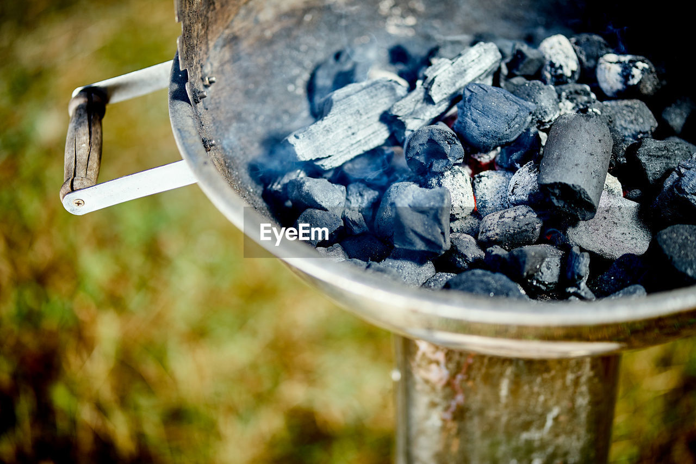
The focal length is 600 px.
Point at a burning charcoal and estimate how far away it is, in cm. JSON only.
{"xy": [348, 123], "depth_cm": 41.8}
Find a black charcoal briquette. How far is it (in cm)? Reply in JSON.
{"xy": [576, 164], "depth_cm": 34.4}
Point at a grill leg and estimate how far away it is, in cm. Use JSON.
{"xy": [501, 407], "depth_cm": 40.8}
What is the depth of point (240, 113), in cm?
44.3
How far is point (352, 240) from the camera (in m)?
0.391
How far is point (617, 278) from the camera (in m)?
0.341
